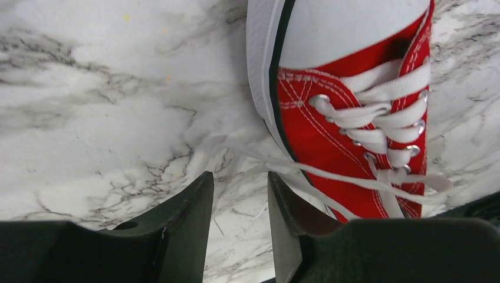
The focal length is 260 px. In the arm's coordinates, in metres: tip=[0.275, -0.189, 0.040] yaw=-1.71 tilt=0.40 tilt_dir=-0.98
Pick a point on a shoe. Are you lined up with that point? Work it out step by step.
Shoe: at (339, 52)
Where the gripper would land: (229, 150)
Error right in the image ≈ 0.037 m
Error up in the image ≈ 0.073 m
Image right, in the arm's axes = (cos(yaw), sin(yaw)) = (cos(-1.71), sin(-1.71)) = (-0.139, -0.990)
Image up, in the arm's axes = (-sin(yaw), cos(yaw)) = (0.990, -0.139)
Move = error right × image right + error up × image up = 0.037 × (-0.139, -0.990) + 0.073 × (0.990, -0.139) = (0.067, -0.047) m
Goal = tip + move = (0.275, -0.189) + (0.067, -0.047) = (0.342, -0.236) m
Distance to move = √(0.067² + (-0.047)²) = 0.082 m
Lined up (within 0.02 m)? 0.082 ≥ 0.02, so no
